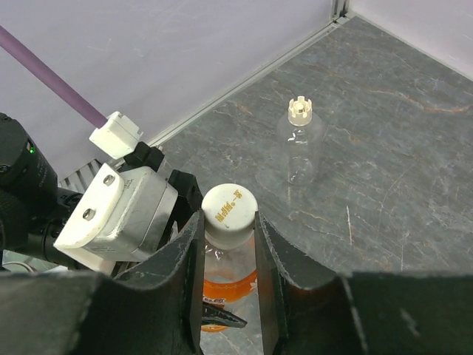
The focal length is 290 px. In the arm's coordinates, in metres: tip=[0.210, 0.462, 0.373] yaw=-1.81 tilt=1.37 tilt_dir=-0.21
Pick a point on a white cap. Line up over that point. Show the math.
White cap: pixel (229, 205)
Spot straight below the gripper: (231, 218)
Offset right in the picture ≈ 0.000 m
Offset up in the picture ≈ 0.003 m
Picture right, in the arm's axes = (cos(yaw), sin(yaw)) = (cos(-1.81), sin(-1.81)) = (-0.237, -0.972)
Picture up, in the arm's axes = (-sin(yaw), cos(yaw)) = (0.972, -0.237)
Move = offset right × picture right + offset up × picture up = 0.000 × (-0.237, -0.972) + 0.003 × (0.972, -0.237) = (0.003, -0.001) m
Goal = tip + move = (0.210, 0.462) + (0.003, -0.001) = (0.213, 0.461) m
Length of the move = √(0.003² + (-0.001)²) = 0.003 m
Lined up to begin with (within 0.02 m)? 0.003 < 0.02, so yes
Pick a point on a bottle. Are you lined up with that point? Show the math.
Bottle: pixel (301, 129)
Spot straight below the gripper: (231, 218)
Offset right in the picture ≈ 0.064 m
Offset up in the picture ≈ 0.203 m
Picture right, in the arm's axes = (cos(yaw), sin(yaw)) = (cos(-1.81), sin(-1.81)) = (-0.237, -0.972)
Picture up, in the arm's axes = (-sin(yaw), cos(yaw)) = (0.972, -0.237)
Move = offset right × picture right + offset up × picture up = 0.064 × (-0.237, -0.972) + 0.203 × (0.972, -0.237) = (0.182, -0.110) m
Goal = tip + move = (0.210, 0.462) + (0.182, -0.110) = (0.392, 0.352) m
Length of the move = √(0.182² + (-0.110)²) = 0.213 m
Lined up (within 0.02 m)? 0.213 ≥ 0.02, so no
